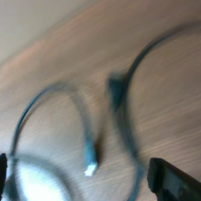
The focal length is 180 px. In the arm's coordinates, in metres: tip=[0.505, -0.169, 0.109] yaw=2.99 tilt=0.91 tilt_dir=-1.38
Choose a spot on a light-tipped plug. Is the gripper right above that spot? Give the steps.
Light-tipped plug: pixel (91, 167)
Spot straight below the gripper: (123, 173)
Offset right in the picture ≈ -0.034 m
Offset up in the picture ≈ 0.007 m
Picture right, in the arm's axes = (cos(yaw), sin(yaw)) = (cos(2.99), sin(2.99)) = (-0.989, 0.151)
Picture up, in the arm's axes = (-sin(yaw), cos(yaw)) = (-0.151, -0.989)
Move = offset right × picture right + offset up × picture up = -0.034 × (-0.989, 0.151) + 0.007 × (-0.151, -0.989) = (0.033, -0.012) m
New position = tip + move = (0.505, -0.169) + (0.033, -0.012) = (0.538, -0.181) m
Distance to move = √(0.033² + (-0.012)²) = 0.035 m
Lined up (within 0.02 m)? 0.035 ≥ 0.02, so no
